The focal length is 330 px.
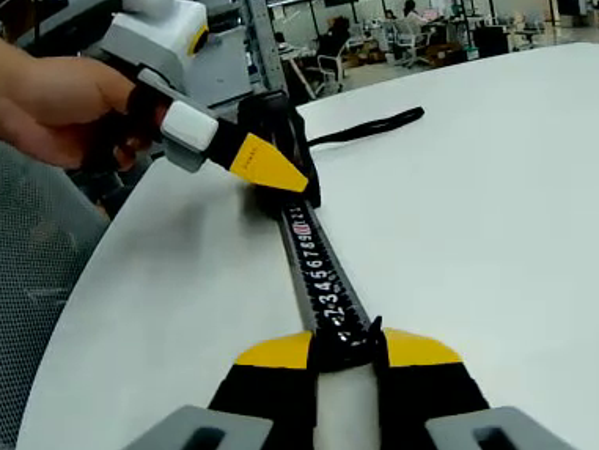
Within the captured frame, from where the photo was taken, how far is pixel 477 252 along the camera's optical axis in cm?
15.2

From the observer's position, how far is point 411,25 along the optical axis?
164.84 inches

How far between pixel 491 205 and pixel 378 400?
135 millimetres

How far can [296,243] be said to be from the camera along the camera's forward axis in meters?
0.18

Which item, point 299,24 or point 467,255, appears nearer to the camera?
point 467,255

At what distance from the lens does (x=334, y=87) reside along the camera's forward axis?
13.445ft

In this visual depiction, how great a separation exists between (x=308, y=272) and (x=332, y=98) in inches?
19.15

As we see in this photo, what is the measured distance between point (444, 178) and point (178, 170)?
0.36 m

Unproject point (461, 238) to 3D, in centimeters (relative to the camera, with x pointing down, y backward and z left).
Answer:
(0.9, -16.4, -8.6)

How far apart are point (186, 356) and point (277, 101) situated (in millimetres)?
177

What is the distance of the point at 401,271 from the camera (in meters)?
0.16

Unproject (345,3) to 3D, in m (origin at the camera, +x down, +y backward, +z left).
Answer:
(-3.823, -4.827, -0.690)

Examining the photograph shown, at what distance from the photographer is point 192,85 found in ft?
3.56

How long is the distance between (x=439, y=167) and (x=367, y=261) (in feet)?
0.37

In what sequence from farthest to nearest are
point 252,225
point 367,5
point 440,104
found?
1. point 367,5
2. point 440,104
3. point 252,225

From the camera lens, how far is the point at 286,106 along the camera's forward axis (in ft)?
0.75

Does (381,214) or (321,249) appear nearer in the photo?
(321,249)

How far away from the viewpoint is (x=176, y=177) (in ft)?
1.38

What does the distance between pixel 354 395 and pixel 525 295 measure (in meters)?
0.08

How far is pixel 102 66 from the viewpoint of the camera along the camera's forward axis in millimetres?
180

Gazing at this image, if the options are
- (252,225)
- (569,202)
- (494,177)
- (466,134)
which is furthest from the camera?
(466,134)

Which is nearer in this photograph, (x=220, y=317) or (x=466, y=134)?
(x=220, y=317)

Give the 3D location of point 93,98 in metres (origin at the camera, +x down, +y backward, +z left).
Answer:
(-0.076, -0.179, 0.140)
